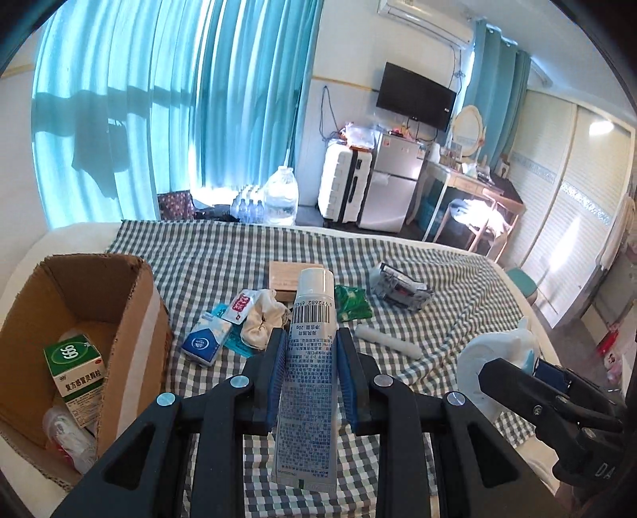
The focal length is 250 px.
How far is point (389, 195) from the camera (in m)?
1.779
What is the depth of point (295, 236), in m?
0.535
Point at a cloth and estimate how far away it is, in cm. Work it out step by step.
Position in the image: (268, 313)
Endpoints: (249, 344), (276, 300)
Apparent size = sqrt((276 - 249)**2 + (344 - 300)**2) = 52 px
Physical size ~ 7.7 cm
Depth = focal length * physical size / apparent size = 250 * 7.7 / 52 = 37.0 cm
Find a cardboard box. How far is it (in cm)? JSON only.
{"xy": [107, 299], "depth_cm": 27.2}
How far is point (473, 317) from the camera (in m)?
0.451
